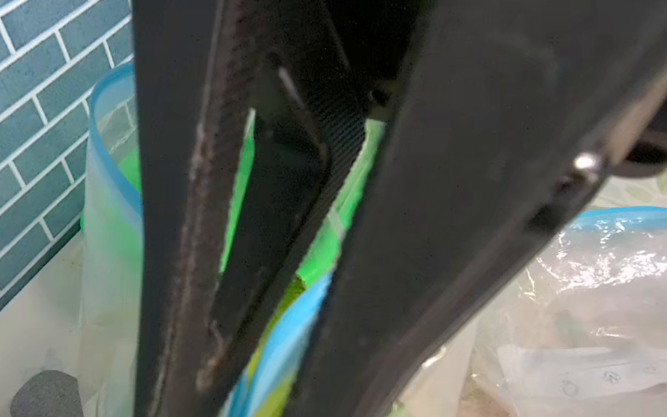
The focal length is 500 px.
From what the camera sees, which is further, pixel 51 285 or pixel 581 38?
pixel 51 285

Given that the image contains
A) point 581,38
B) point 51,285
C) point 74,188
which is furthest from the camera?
point 74,188

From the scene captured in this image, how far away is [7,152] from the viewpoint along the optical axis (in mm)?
491

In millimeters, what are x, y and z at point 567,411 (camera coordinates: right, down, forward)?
(163, 141, 418)

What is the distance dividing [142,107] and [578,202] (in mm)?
61

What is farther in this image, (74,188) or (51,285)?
(74,188)

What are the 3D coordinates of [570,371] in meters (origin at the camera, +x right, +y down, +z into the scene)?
(0.172, 0.119, 0.439)

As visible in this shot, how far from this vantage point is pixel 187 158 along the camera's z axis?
0.067 metres

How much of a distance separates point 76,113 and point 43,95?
0.179ft

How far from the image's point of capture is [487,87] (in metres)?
0.060

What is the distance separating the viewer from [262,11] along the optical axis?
0.070 m

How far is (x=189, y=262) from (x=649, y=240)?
0.540 m

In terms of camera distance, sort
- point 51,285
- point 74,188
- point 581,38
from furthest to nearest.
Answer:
point 74,188
point 51,285
point 581,38

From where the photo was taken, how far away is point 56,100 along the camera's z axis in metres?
0.541

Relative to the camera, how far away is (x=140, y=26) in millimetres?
68

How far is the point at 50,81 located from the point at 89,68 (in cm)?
6.3

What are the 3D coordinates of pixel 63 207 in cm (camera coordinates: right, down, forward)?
(-34.1, -0.3, 58.0)

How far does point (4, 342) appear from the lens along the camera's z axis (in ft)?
1.544

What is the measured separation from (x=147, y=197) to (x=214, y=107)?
0.017 metres

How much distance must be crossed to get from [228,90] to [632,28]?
0.041m

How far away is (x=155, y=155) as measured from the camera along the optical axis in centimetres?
6.9

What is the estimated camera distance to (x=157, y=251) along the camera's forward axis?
0.239 ft
